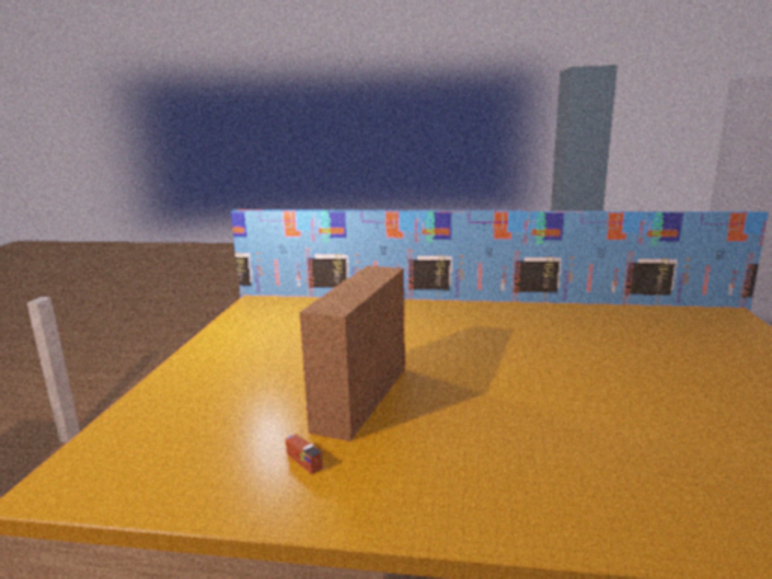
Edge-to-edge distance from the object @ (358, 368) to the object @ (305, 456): 4.2 centimeters
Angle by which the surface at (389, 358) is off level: 90°
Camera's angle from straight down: 72°
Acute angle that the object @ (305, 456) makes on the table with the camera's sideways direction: 49°
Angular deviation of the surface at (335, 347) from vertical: 0°
